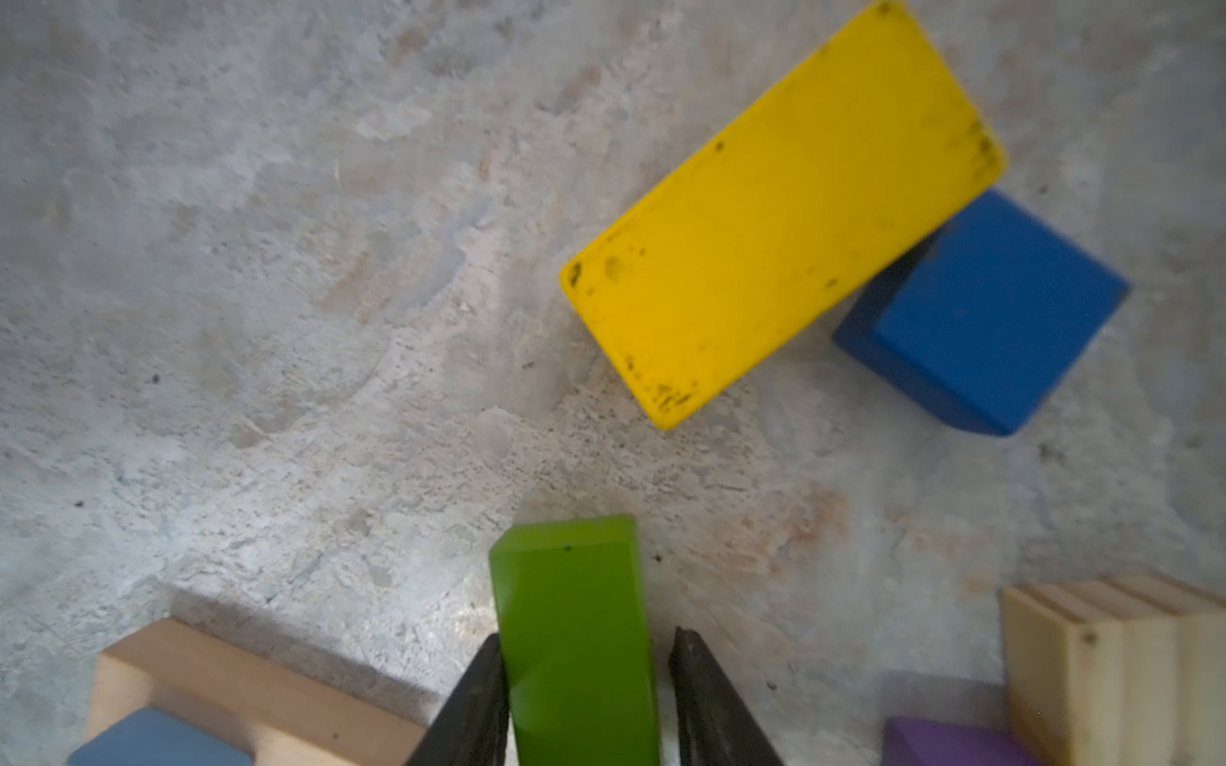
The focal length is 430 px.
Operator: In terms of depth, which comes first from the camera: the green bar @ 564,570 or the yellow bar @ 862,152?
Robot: The yellow bar
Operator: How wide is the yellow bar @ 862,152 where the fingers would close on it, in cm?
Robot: 2.9 centimetres
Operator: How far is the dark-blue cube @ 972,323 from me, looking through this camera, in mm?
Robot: 71 millimetres
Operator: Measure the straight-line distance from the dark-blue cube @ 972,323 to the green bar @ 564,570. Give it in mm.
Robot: 82 millimetres
